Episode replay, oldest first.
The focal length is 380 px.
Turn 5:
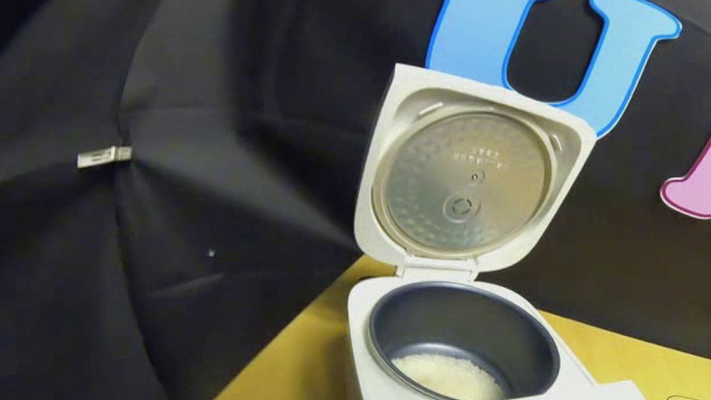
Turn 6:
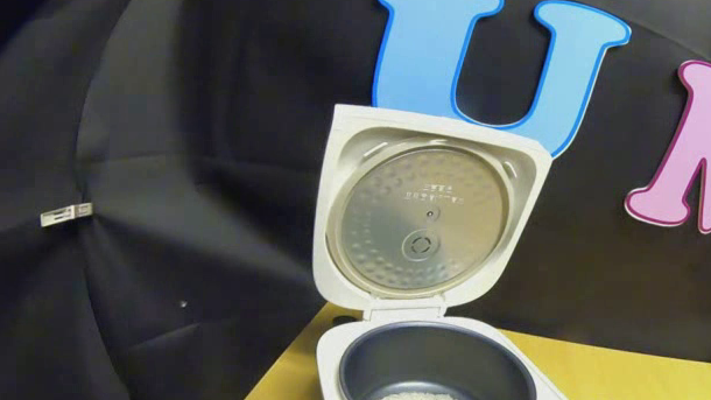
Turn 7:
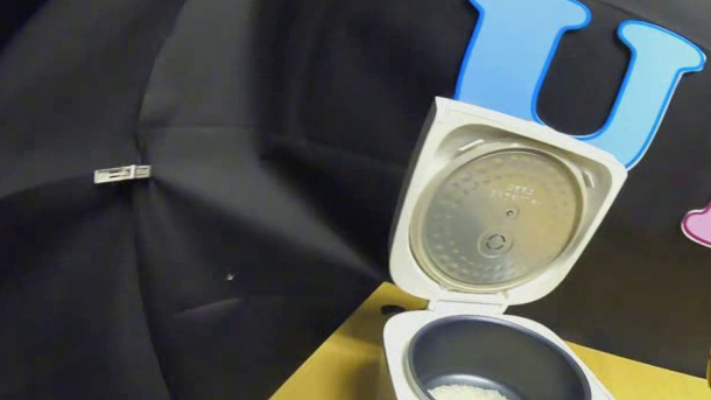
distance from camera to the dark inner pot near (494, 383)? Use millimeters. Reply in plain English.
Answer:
Roughly 403 mm.
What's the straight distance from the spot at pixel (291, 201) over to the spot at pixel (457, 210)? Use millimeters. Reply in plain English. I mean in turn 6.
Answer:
roughly 320 mm
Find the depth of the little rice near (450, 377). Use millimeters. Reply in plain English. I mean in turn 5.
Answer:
It's about 396 mm away.
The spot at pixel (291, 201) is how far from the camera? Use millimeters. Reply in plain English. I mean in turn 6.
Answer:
The camera is 626 mm from the spot at pixel (291, 201).
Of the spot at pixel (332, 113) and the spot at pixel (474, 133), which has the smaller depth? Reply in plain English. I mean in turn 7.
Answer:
The spot at pixel (474, 133) is in front.
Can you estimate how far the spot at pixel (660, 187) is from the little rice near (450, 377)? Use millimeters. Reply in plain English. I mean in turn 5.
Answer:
Somewhere around 440 mm.
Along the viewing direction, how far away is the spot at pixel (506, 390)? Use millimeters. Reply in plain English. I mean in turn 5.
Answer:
I'd say 375 mm.
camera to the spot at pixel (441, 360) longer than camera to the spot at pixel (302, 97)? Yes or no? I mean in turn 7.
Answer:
no
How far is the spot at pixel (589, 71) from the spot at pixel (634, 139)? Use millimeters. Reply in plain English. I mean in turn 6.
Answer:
It's about 127 mm.
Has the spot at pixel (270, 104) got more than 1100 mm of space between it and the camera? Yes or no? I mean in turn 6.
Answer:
no
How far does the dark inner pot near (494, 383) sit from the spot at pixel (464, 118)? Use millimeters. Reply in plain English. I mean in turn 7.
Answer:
372 mm or so.
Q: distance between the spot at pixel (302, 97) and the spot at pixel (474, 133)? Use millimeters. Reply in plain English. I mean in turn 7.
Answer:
Close to 363 mm.
